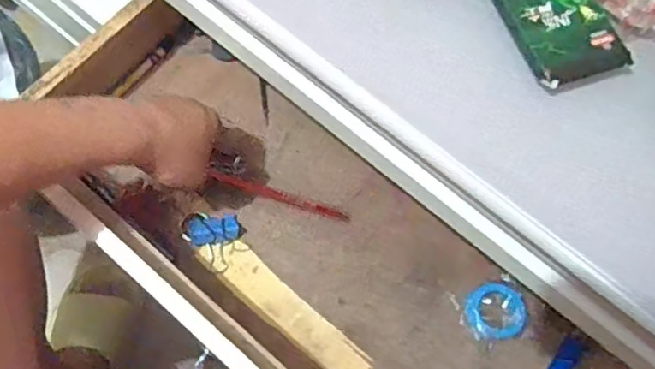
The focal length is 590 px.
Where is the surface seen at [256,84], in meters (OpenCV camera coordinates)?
(-0.071, -0.097, 0.565)

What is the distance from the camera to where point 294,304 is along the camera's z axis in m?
0.514

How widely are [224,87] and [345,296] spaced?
224 mm

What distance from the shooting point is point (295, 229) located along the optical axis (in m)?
0.535

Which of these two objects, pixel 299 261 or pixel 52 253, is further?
pixel 52 253

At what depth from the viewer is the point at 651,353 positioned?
36.6 cm

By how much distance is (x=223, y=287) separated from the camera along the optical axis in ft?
1.698

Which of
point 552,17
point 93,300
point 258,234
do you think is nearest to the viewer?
point 552,17

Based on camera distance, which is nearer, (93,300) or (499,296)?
(499,296)

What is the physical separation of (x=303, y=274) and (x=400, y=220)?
0.327 ft

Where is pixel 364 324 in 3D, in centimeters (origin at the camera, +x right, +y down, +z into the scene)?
(2.9, 12.2, 52.8)

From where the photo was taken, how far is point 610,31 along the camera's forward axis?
1.261 ft

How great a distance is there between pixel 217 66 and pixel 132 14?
108 millimetres

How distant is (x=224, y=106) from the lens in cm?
55.1

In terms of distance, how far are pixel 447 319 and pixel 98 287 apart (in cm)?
44.3

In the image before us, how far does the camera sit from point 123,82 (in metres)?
0.529

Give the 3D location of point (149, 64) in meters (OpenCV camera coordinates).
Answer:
(-0.172, -0.114, 0.543)

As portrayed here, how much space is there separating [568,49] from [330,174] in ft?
0.795

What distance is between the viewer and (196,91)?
550 mm

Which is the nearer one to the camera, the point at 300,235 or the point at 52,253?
the point at 300,235

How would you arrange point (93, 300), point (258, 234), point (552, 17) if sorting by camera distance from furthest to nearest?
point (93, 300) > point (258, 234) > point (552, 17)

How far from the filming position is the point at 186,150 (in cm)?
42.7

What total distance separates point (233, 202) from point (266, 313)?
10.1 centimetres
